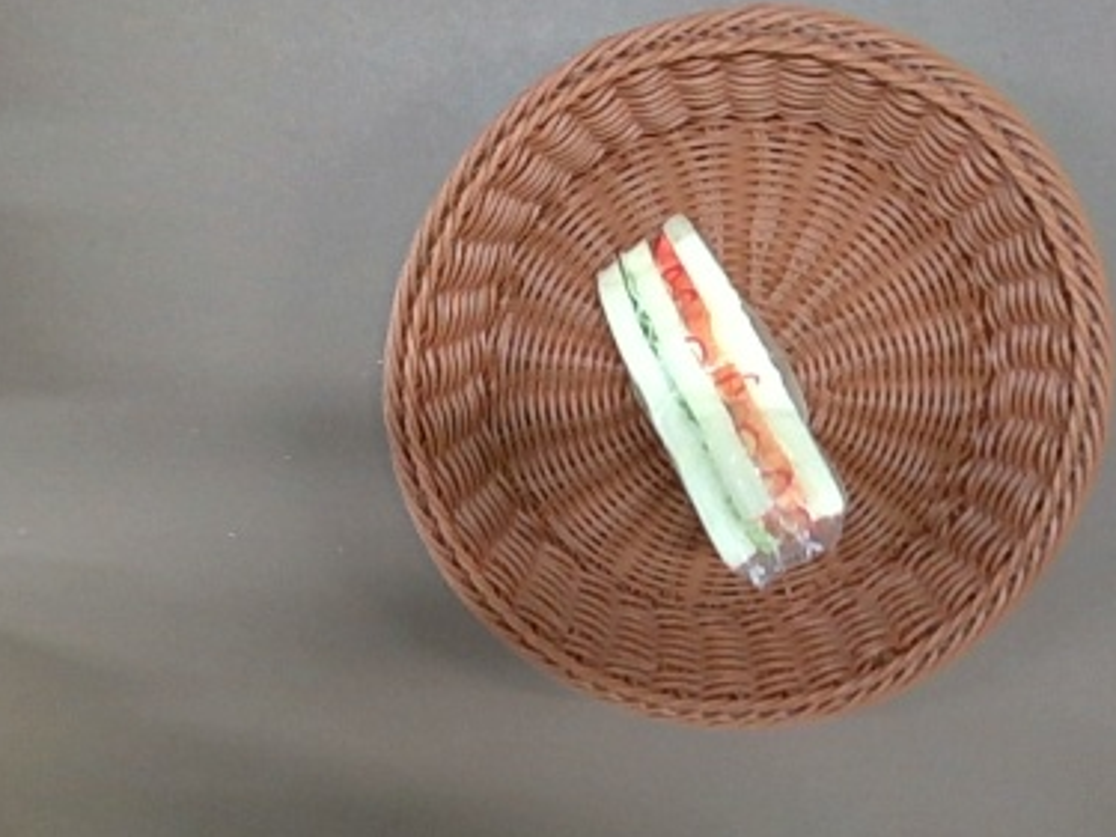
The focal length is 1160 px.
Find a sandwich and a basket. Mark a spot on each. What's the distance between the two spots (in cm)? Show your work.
Sandwich: at (721, 403), depth: about 43.1 cm
Basket: at (498, 546), depth: about 51.4 cm
Gap in the image plane: about 10.3 cm
Depth gap = 51.4 - 43.1 = 8.3 cm
Distance = sqrt(gap in the image plane^2 + depth gap^2) = sqrt(10.3^2 + 8.3^2) = 13.2 cm
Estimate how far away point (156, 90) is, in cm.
49.8
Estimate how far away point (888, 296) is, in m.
0.490
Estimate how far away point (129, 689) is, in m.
0.579
